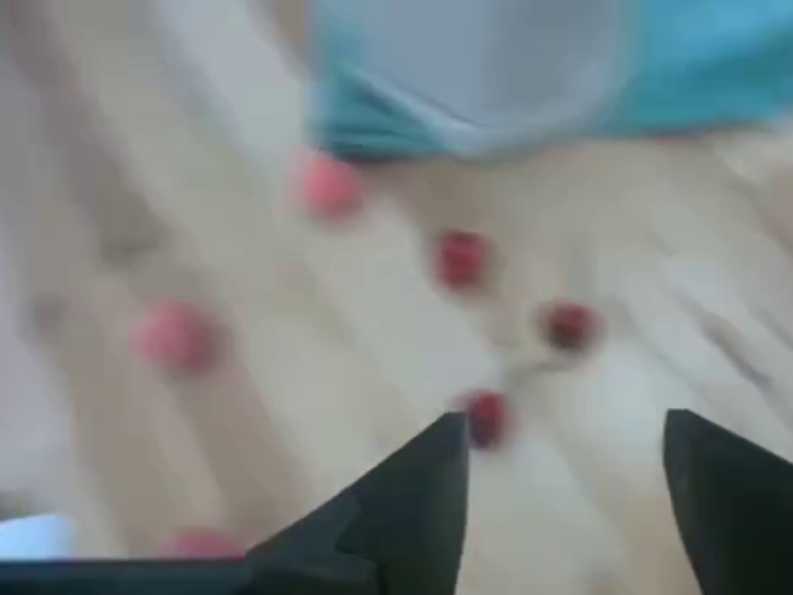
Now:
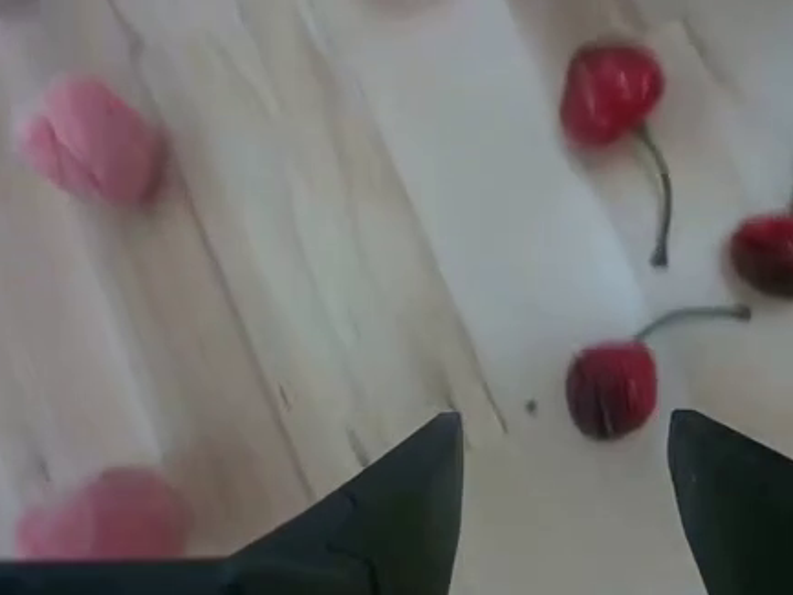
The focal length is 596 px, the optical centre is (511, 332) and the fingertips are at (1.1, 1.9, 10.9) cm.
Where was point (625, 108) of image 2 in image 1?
[464, 266]
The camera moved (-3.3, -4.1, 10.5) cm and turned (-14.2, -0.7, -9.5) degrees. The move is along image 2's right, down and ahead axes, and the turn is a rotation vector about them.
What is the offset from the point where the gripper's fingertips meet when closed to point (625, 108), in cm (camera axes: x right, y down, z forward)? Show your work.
In image 1: (464, 266)
Lens distortion: small
Corrected for the turn = (464, 266) rotated by (14.2, 0.7, 9.5) degrees = (494, 103)
Shift in x = 494 - 625 = -131 px
Pixels from centre = 494 - 511 = -17 px
Depth = (focal length * move right - pixels from centre * move ahead) / shift = (596 * (-3.3) - (-17) * 10.5) / (-131) = (-1966.8 - (-178.5)) / (-131) = -1788.3 / (-131) = 13.7 cm
Right of the camera = (x - centre x) * depth / focal length = (625 - 511) * 13.7 / 596 = 2.6 cm
Down from the camera = (y - centre y) * depth / focal length = (108 - 332) * 13.7 / 596 = -5.1 cm
Offset = (right, down, depth) - fingertips = (2.6, -5.1, 13.7) - (1.1, 1.9, 10.9) = (1.5, -7.0, 2.8) cm
Between the fingers? no
